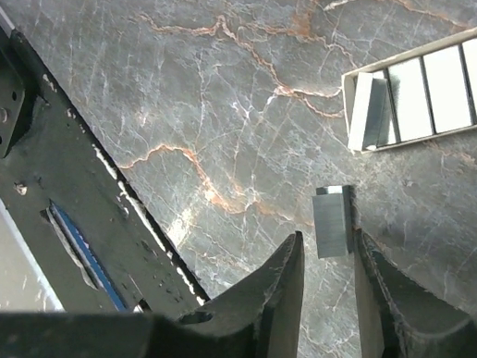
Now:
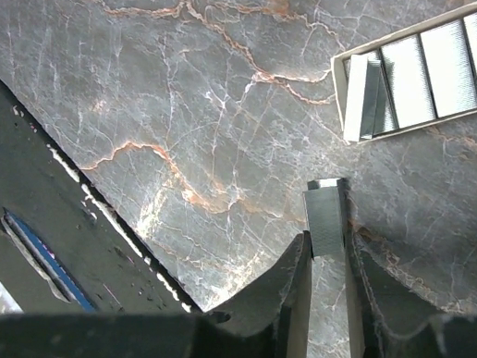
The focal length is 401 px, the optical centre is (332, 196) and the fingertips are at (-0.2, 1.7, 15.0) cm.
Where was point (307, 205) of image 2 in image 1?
[314, 210]
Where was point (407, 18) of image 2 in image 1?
[413, 43]
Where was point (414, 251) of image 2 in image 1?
[411, 258]
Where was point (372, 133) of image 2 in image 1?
[376, 145]
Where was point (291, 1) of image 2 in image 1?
[313, 24]
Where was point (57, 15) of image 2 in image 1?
[112, 31]
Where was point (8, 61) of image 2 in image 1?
[68, 69]
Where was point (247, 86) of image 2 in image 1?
[269, 98]
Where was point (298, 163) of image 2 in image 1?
[309, 170]
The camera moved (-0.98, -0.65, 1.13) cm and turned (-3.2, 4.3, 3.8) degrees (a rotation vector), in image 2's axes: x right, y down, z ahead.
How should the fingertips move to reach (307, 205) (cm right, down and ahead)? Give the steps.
Match in image 1: (314, 210)
Lens distortion: small
Corrected for the turn = (314, 210) rotated by (3.2, -4.3, -3.8) degrees = (284, 190)
Disparity in x = 284 - 307 = -23 px
Pixels from centre = 284 - 332 = -48 px
Depth = (focal length * move right - pixels from centre * move ahead) / disparity = (401 * (-0.98) - (-48) * 1.13) / (-23) = (-392.98 - (-54.24)) / (-23) = -338.74 / (-23) = 14.7 cm
Right of the camera = (x - centre x) * depth / focal length = (307 - 332) * 14.7 / 401 = -0.9 cm
Down from the camera = (y - centre y) * depth / focal length = (205 - 196) * 14.7 / 401 = 0.3 cm
Offset = (right, down, depth) - fingertips = (-0.9, 0.3, 14.7) - (-0.2, 1.7, 15.0) = (-0.7, -1.4, -0.3) cm
Is that point where the fingertips would close? maybe
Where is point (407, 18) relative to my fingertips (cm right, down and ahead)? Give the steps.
Match in image 1: (413, 43)
Lens distortion: small
Corrected for the turn = (413, 43) rotated by (3.2, -4.3, -3.8) degrees = (372, 15)
Disparity in x = 372 - 407 = -35 px
Pixels from centre = 372 - 332 = 40 px
Depth = (focal length * move right - pixels from centre * move ahead) / disparity = (401 * (-0.98) - 40 * 1.13) / (-35) = (-392.98 - 45.2) / (-35) = -438.18 / (-35) = 12.5 cm
Right of the camera = (x - centre x) * depth / focal length = (407 - 332) * 12.5 / 401 = 2.3 cm
Down from the camera = (y - centre y) * depth / focal length = (18 - 196) * 12.5 / 401 = -5.5 cm
Offset = (right, down, depth) - fingertips = (2.3, -5.5, 12.5) - (-0.2, 1.7, 15.0) = (2.5, -7.2, -2.5) cm
Is that point where the fingertips would close? no
